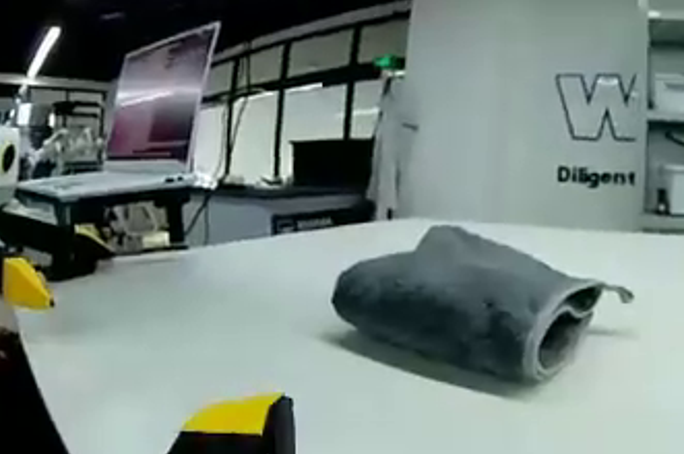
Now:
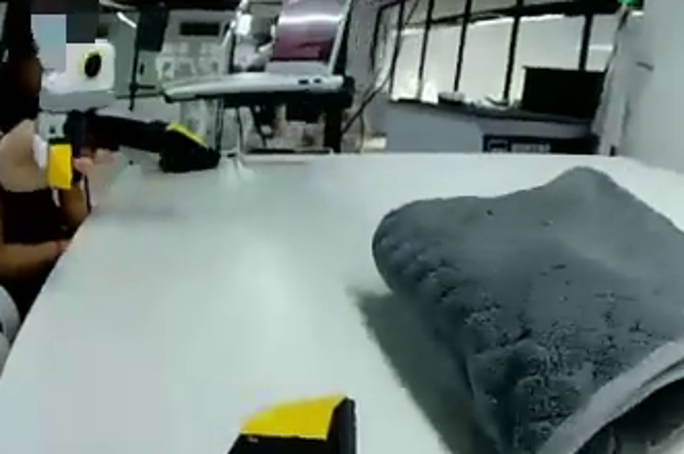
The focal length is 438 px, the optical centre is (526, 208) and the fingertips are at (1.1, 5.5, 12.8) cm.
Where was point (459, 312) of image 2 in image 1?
[446, 309]
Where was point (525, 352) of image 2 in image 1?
[497, 310]
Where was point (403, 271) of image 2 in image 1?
[388, 302]
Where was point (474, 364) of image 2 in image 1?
[466, 334]
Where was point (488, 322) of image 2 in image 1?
[467, 308]
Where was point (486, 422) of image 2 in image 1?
[484, 353]
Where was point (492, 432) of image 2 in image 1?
[489, 357]
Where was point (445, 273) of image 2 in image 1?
[421, 292]
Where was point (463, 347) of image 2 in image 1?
[455, 328]
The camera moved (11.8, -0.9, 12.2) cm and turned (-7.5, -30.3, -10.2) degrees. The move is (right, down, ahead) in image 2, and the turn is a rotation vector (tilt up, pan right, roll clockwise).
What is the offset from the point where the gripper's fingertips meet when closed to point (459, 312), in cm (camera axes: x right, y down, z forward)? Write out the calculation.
Same point in image 1: (446, 309)
Lens distortion: small
With the camera's turn undone = (446, 309) rotated by (7.5, 30.3, 10.2) degrees = (671, 257)
Parallax in x = 671 - 459 = 212 px
Pixels from centre = 671 - 526 = 145 px
Depth = (focal length * move right - pixels from centre * move ahead) / parallax = (438 * 11.8 - 145 * 12.2) / 212 = (5168.4 - 1769) / 212 = 3399.4 / 212 = 16.0 cm
Right of the camera = (x - centre x) * depth / focal length = (459 - 526) * 16.0 / 438 = -2.4 cm
Down from the camera = (y - centre y) * depth / focal length = (312 - 208) * 16.0 / 438 = 3.8 cm
From the fingertips = (right, down, depth) - fingertips = (-2.4, 3.8, 16.0) - (1.1, 5.5, 12.8) = (-3.5, -1.7, 3.2) cm
Would the fingertips close on that exact spot? no
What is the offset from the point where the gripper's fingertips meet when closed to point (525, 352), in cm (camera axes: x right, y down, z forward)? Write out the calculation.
Same point in image 1: (497, 310)
Lens distortion: small
With the camera's turn undone = (497, 310) rotated by (7.5, 30.3, 10.2) degrees = (726, 272)
Parallax in x = 726 - 525 = 201 px
Pixels from centre = 726 - 526 = 200 px
Depth = (focal length * move right - pixels from centre * move ahead) / parallax = (438 * 11.8 - 200 * 12.2) / 201 = (5168.4 - 2440) / 201 = 2728.4 / 201 = 13.6 cm
Right of the camera: about 0.0 cm
Down from the camera: about 4.7 cm
From the fingertips = (right, down, depth) - fingertips = (0.0, 4.7, 13.6) - (1.1, 5.5, 12.8) = (-1.1, -0.8, 0.8) cm
Would the fingertips close on that exact spot? maybe
